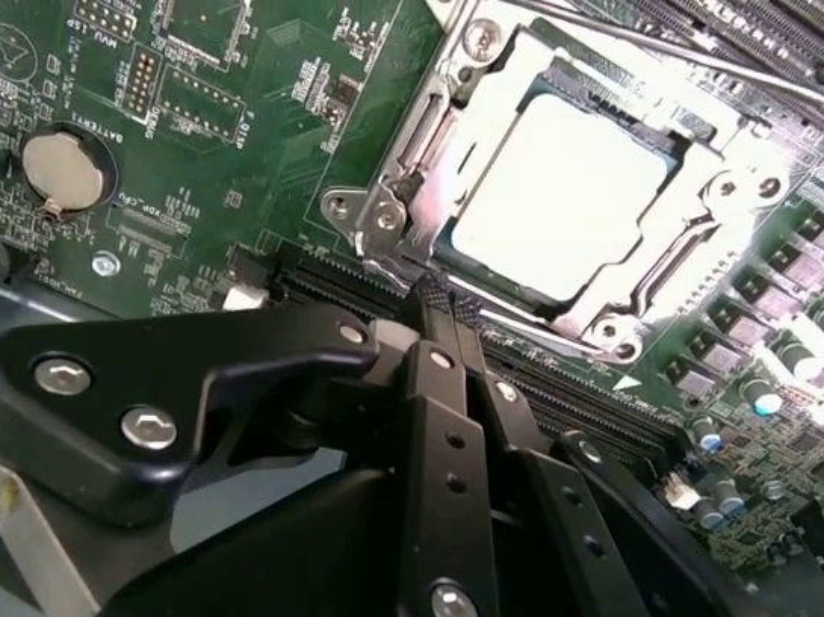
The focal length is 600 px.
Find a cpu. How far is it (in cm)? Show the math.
Position in the image: (560, 194)
Edge pixels: (516, 282), (610, 121)
Size in the image = √((610 − 516)² + (282 − 121)²) = 186 px
Physical size ≈ 4.4 cm
Distance from the camera = focal length × physical size / size in the image = 600 × 4.4 / 186 = 14.2 cm
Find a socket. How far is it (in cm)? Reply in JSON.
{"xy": [428, 142], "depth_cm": 14.2}
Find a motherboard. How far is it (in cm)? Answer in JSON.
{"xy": [195, 138], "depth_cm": 15.0}
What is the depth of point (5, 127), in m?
0.151
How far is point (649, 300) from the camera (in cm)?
16.3
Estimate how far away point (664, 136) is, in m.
0.141
